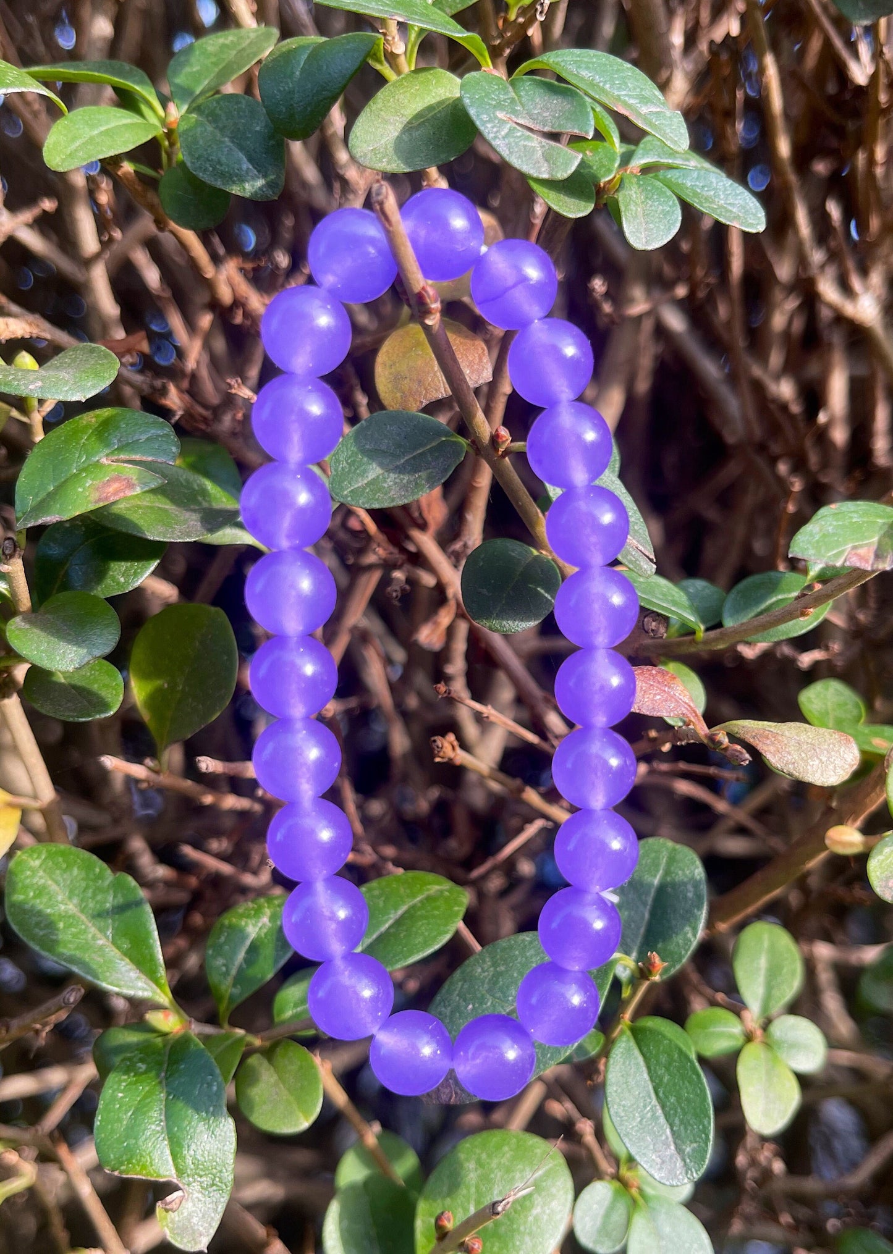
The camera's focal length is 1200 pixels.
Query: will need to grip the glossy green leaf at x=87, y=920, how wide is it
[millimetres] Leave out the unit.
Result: 11
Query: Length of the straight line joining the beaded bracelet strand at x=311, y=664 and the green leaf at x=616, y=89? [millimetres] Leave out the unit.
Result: 56
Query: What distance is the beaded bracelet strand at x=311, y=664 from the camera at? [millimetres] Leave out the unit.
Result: 110
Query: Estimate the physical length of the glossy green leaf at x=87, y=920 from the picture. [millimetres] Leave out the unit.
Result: 20
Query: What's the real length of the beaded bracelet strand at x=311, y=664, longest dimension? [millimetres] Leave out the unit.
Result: 81
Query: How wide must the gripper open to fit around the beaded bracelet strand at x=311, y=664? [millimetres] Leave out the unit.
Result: 34
